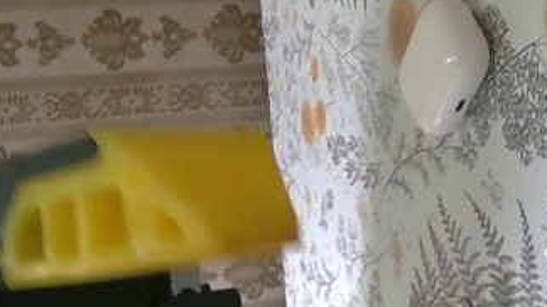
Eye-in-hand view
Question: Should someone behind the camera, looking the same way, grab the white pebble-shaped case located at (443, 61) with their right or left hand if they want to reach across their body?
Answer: Left

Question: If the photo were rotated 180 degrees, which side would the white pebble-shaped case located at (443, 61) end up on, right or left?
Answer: Left

